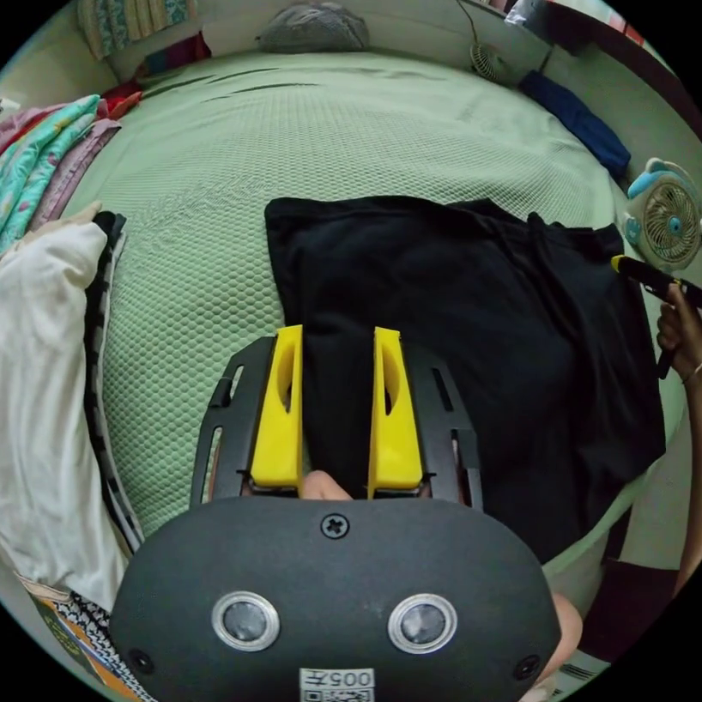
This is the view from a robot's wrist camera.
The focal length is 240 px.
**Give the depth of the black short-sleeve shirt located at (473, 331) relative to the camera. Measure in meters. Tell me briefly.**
In camera coordinates, the black short-sleeve shirt located at (473, 331) has a depth of 0.167 m.

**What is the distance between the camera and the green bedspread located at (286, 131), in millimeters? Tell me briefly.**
In this image, the depth of the green bedspread located at (286, 131) is roughly 210 mm.

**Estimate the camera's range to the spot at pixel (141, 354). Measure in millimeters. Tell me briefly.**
From the lens, the spot at pixel (141, 354) is about 132 mm away.

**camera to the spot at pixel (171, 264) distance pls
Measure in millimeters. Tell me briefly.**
From where the picture was taken, the spot at pixel (171, 264) is about 151 mm away.

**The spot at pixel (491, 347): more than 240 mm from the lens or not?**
no

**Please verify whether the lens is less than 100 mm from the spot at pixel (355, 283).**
no

